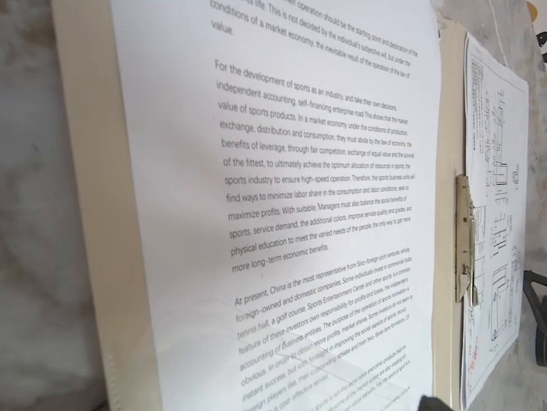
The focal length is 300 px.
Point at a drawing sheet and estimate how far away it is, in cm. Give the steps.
Position in the image: (498, 104)
Opposite edges: (493, 367), (496, 61)
Size in pixels = sqrt((496 - 493)^2 + (367 - 61)^2) = 306 px
True size ≈ 31.2 cm
Depth = focal length * true size / size in pixels = 300 * 31.2 / 306 = 30.6 cm
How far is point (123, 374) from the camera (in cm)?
9.5
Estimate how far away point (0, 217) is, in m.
0.07
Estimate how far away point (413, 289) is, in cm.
21.3
